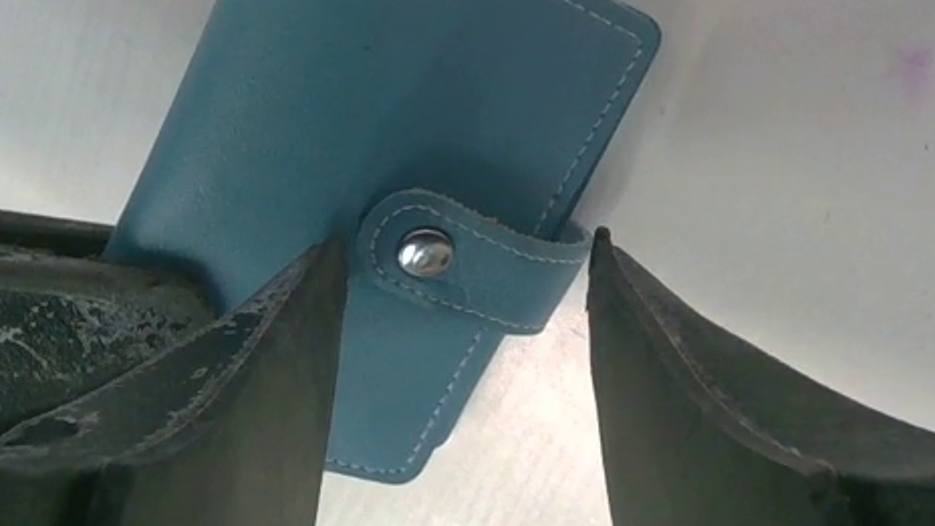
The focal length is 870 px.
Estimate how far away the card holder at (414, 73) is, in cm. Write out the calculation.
Actual size ≈ 7.5 cm
Edge pixels: (182, 82), (568, 283)
Size in the image = √((568 - 182)² + (283 - 82)²) = 435 px
Distance = focal length × actual size / size in the image = 870 × 7.5 / 435 = 15.0 cm
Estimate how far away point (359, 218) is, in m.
0.148
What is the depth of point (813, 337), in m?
0.164
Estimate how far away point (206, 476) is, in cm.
7.0
